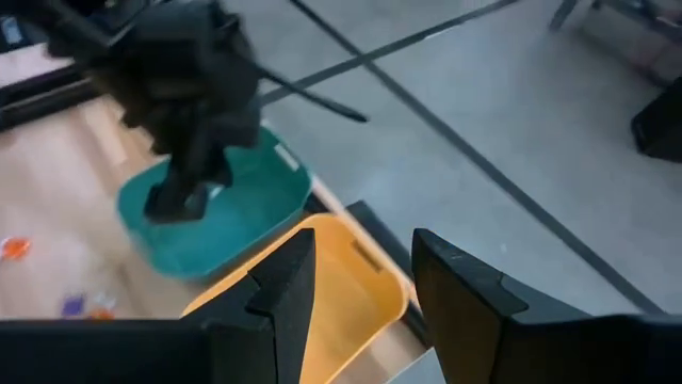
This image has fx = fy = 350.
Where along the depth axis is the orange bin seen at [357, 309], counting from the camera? 41 cm
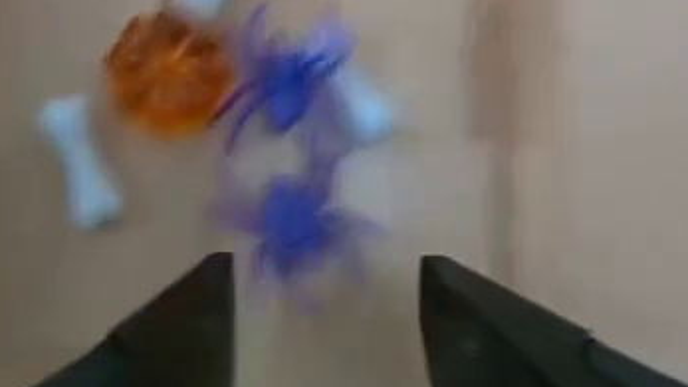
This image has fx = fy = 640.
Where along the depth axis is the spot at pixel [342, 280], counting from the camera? 13 cm
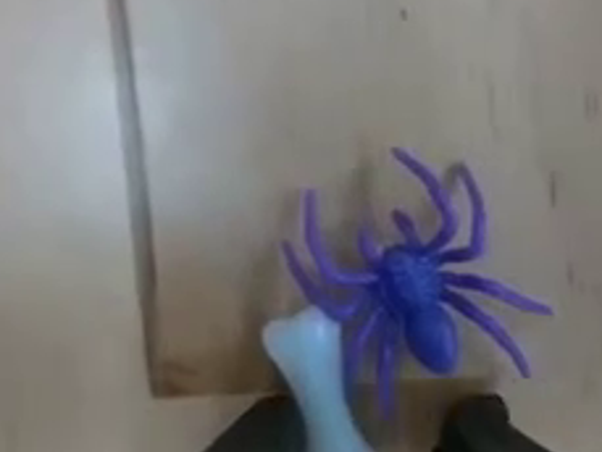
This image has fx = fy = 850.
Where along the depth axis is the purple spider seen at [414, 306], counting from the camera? 10 cm
